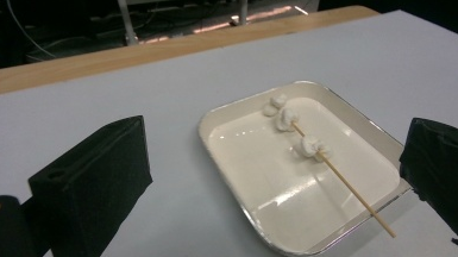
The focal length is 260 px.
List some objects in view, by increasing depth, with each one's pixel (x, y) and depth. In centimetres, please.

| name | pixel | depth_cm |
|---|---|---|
| white rectangular tray | [294, 201] | 19.9 |
| white clay piece | [311, 146] | 22.4 |
| white clay piece | [286, 118] | 26.0 |
| white clay piece | [278, 101] | 27.6 |

